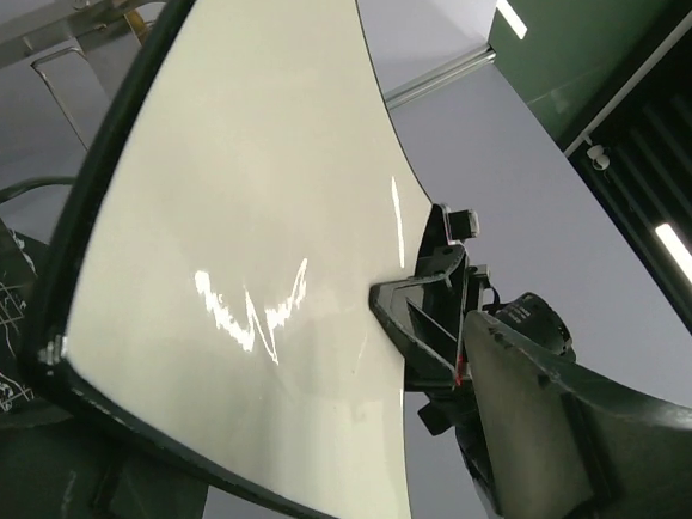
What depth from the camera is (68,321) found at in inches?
2.53

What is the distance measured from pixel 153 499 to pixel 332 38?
0.166m

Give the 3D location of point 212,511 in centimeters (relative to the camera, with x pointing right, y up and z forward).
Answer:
(-22.7, -42.6, 78.5)

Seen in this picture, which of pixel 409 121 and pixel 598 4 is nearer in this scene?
pixel 409 121

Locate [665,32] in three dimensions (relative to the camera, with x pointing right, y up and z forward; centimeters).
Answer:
(122.8, 87.2, 174.3)

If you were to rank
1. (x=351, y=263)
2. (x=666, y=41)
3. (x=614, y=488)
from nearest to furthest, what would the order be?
(x=614, y=488)
(x=351, y=263)
(x=666, y=41)

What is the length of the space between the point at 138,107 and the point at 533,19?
1738 mm

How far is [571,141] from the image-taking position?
7.771 feet

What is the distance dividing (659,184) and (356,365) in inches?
98.11

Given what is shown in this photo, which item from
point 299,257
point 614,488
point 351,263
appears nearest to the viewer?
point 614,488

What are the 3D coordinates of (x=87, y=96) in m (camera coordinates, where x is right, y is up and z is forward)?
(-0.144, 0.091, 0.263)

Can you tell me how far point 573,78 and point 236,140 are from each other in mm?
2196

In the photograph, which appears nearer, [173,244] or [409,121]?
[173,244]

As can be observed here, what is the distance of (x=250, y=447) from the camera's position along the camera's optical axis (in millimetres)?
107

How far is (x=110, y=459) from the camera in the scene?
7.2cm

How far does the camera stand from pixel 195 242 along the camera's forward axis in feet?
0.314

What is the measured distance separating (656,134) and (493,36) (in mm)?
1614

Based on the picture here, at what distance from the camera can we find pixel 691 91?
1.851 metres

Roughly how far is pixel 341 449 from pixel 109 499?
0.098m

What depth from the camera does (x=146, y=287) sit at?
80mm

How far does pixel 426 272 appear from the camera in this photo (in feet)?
0.999

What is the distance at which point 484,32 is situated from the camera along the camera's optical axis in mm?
908

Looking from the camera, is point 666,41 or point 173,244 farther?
point 666,41
